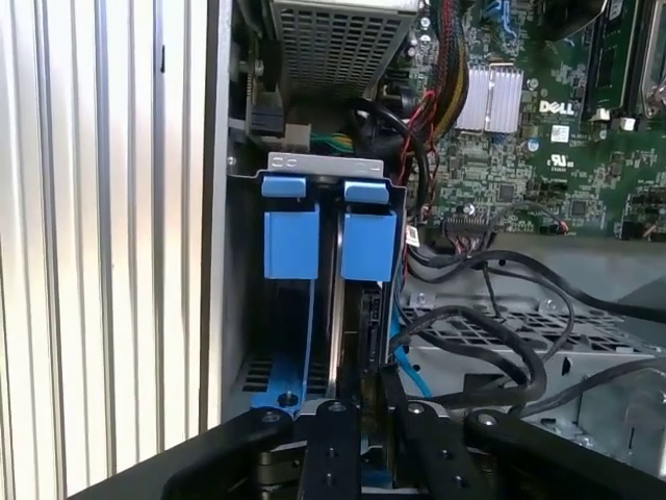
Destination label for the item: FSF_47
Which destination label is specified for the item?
The specified destination label is FSF_47.
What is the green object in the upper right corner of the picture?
It is a circuit board.
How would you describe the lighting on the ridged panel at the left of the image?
Bright, with strong highlights.
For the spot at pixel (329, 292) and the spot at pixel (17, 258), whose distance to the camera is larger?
the spot at pixel (17, 258)
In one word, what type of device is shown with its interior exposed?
Computer
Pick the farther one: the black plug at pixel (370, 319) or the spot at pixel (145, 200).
the spot at pixel (145, 200)
